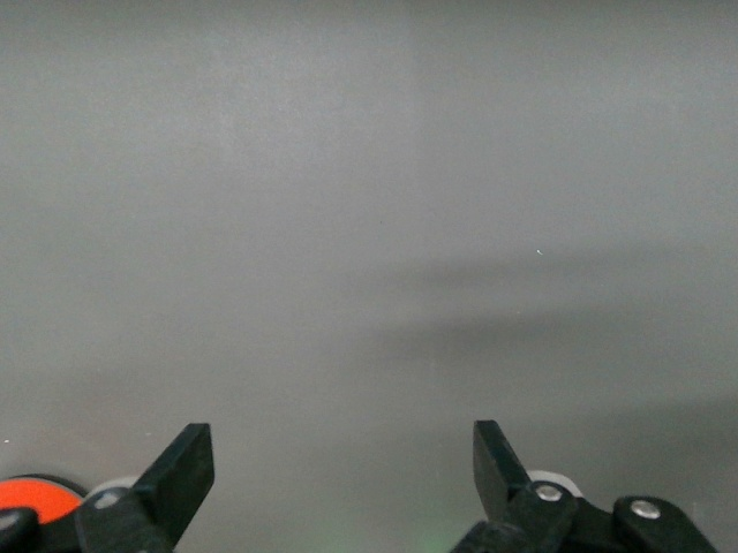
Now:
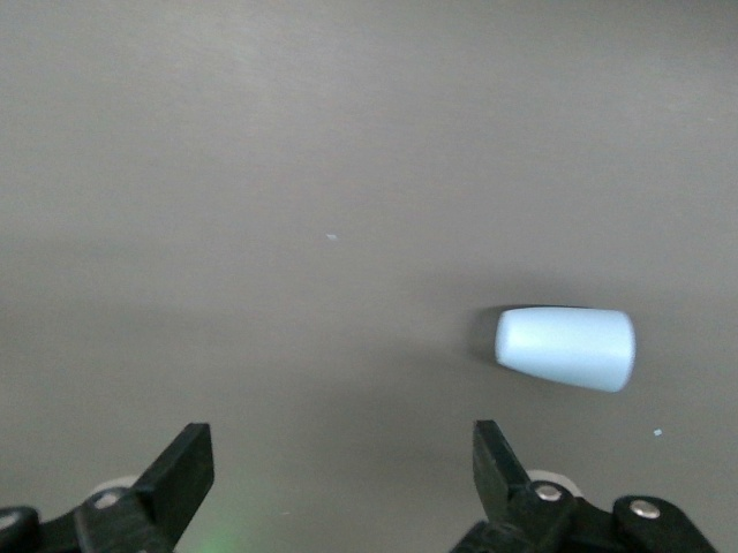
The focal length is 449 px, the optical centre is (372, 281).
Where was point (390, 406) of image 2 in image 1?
[603, 385]
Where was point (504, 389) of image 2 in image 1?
[698, 350]
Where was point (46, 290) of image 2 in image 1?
[292, 352]
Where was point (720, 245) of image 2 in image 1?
out of view
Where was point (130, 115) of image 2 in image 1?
[360, 186]
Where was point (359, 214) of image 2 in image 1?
[563, 230]
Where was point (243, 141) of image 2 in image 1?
[460, 188]
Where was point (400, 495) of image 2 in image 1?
[619, 462]
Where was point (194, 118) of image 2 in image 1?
[416, 178]
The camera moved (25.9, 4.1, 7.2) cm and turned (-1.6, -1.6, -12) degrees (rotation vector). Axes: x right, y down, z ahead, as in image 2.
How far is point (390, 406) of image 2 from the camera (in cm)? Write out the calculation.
Match in image 1: (603, 385)
Lens distortion: small
With the camera's turn undone = (603, 385) rotated by (1.6, 1.6, 12) degrees = (591, 421)
Shift in x = 591 - 390 = 201 px
Pixels from centre = 591 - 372 = 219 px
Depth = (focal length × move right - pixels from centre × move ahead) / shift = (449 × 25.9 - 219 × 7.2) / 201 = (11629.1 - 1576.8) / 201 = 10052.3 / 201 = 50.0 cm
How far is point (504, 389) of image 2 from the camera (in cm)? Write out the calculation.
Match in image 1: (698, 350)
Lens distortion: small
With the camera's turn undone = (698, 350) rotated by (1.6, 1.6, 12) degrees = (695, 407)
Shift in x = 695 - 504 = 191 px
Pixels from centre = 695 - 372 = 323 px
Depth = (focal length × move right - pixels from centre × move ahead) / shift = (449 × 25.9 - 323 × 7.2) / 191 = (11629.1 - 2325.6) / 191 = 9303.5 / 191 = 48.7 cm
